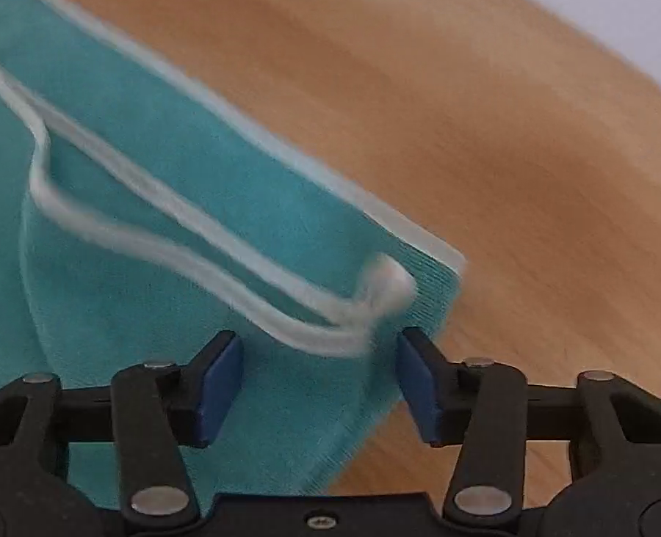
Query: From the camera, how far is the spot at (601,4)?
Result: Approximately 20.8 cm
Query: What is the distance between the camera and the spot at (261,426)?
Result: Approximately 17.1 cm
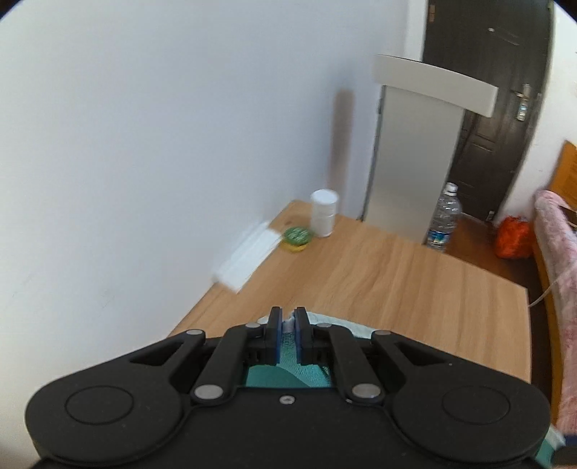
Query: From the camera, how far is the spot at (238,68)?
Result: Approximately 26.0 cm
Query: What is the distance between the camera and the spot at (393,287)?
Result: Approximately 36.2 cm
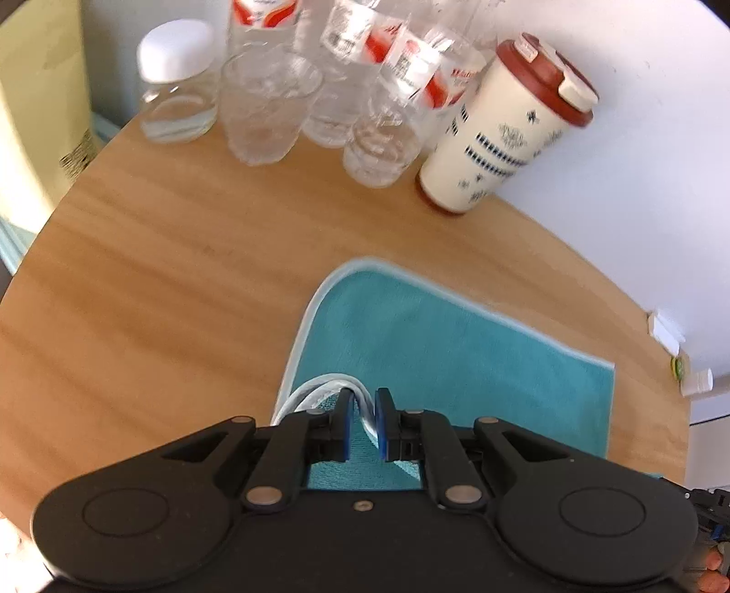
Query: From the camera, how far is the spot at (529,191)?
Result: Approximately 36.1 cm
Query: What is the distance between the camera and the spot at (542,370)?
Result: Approximately 31.2 cm
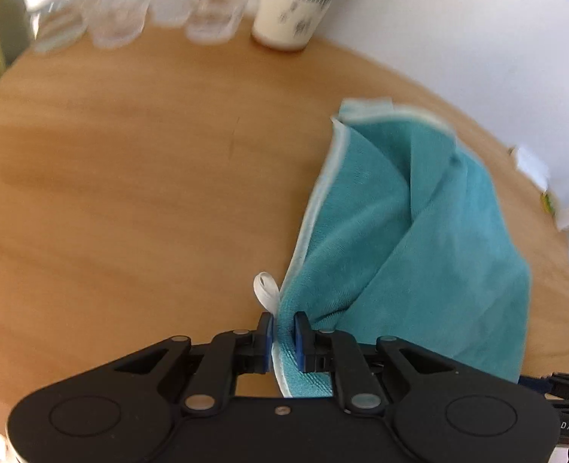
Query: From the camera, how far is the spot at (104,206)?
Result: Approximately 15.1 cm
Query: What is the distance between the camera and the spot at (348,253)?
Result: Approximately 17.6 cm
